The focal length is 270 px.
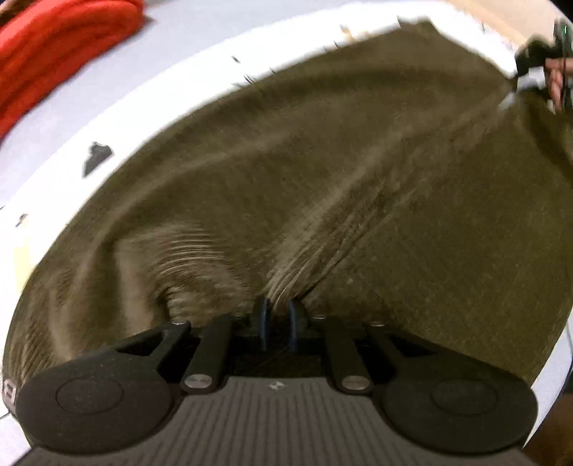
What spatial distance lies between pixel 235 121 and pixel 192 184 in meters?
0.076

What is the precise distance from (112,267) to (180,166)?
0.104m

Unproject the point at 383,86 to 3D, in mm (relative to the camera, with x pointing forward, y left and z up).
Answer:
(263, -125, 183)

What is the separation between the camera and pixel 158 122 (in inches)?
11.22

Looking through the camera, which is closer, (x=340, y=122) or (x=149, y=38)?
(x=340, y=122)

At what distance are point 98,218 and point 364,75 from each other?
329mm

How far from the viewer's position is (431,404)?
4.7 centimetres

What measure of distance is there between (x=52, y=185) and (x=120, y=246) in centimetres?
21.5

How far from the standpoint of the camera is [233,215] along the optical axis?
0.645 feet

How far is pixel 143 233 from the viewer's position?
194 mm

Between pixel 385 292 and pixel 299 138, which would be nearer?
pixel 385 292

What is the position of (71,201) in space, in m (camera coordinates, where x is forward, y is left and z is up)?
(0.252, 0.255, 0.047)

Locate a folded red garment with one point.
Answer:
(53,47)

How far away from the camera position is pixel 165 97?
0.305 meters

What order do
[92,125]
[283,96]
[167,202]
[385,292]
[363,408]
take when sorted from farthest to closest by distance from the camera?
1. [92,125]
2. [283,96]
3. [167,202]
4. [385,292]
5. [363,408]

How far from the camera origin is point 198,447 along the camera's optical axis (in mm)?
39

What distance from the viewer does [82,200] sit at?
0.251 meters

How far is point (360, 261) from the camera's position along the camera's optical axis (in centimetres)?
17.6
